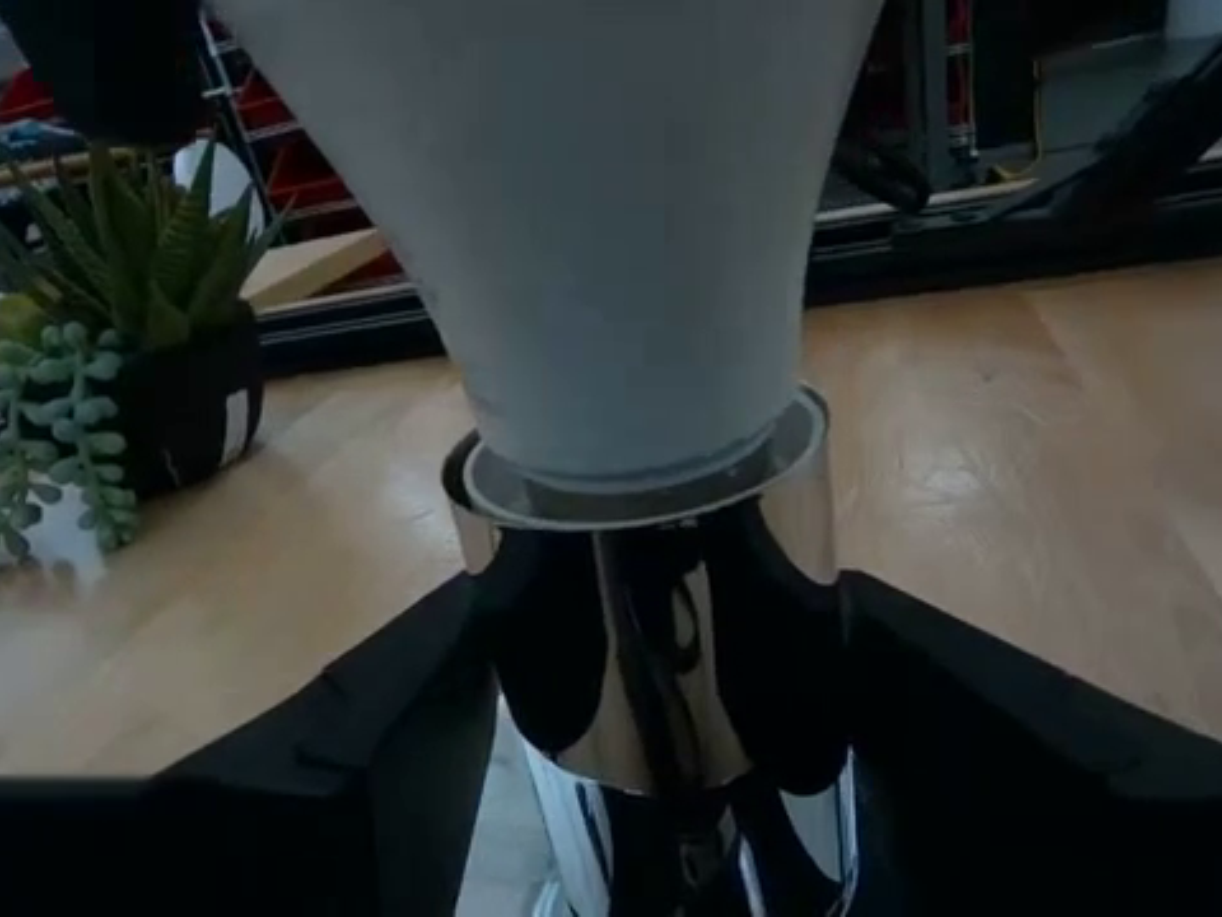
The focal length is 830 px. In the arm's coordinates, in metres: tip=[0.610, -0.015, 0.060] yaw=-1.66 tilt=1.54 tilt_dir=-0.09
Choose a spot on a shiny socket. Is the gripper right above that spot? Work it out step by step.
Shiny socket: at (658, 635)
Going straight down, the gripper lands at: (713, 869)
Offset right in the picture ≈ 0.000 m
Offset up in the picture ≈ -0.028 m, after correcting for the viewing angle (in raw pixels, the point is above the landing spot)
Picture right, in the arm's axes = (cos(yaw), sin(yaw)) = (cos(-1.66), sin(-1.66)) = (-0.089, -0.996)
Picture up, in the arm's axes = (-sin(yaw), cos(yaw)) = (0.996, -0.089)
Move = offset right × picture right + offset up × picture up = 0.000 × (-0.089, -0.996) + (-0.028) × (0.996, -0.089) = (-0.028, 0.002) m
Goal = tip + move = (0.610, -0.015) + (-0.028, 0.002) = (0.582, -0.013) m
Distance to move = √((-0.028)² + 0.002²) = 0.028 m
Lined up (within 0.02 m)? 0.028 ≥ 0.02, so no
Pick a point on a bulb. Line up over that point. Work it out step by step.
Bulb: at (584, 230)
Going straight down, the gripper lands at: (713, 869)
Offset right in the picture ≈ 0.000 m
Offset up in the picture ≈ -0.031 m, after correcting for the viewing angle (in raw pixels, the point is above the landing spot)
Picture right, in the arm's axes = (cos(yaw), sin(yaw)) = (cos(-1.66), sin(-1.66)) = (-0.089, -0.996)
Picture up, in the arm's axes = (-sin(yaw), cos(yaw)) = (0.996, -0.089)
Move = offset right × picture right + offset up × picture up = 0.000 × (-0.089, -0.996) + (-0.031) × (0.996, -0.089) = (-0.031, 0.003) m
Goal = tip + move = (0.610, -0.015) + (-0.031, 0.003) = (0.579, -0.012) m
Distance to move = √((-0.031)² + 0.003²) = 0.031 m
Lined up already (within 0.02 m)? 0.031 ≥ 0.02, so no
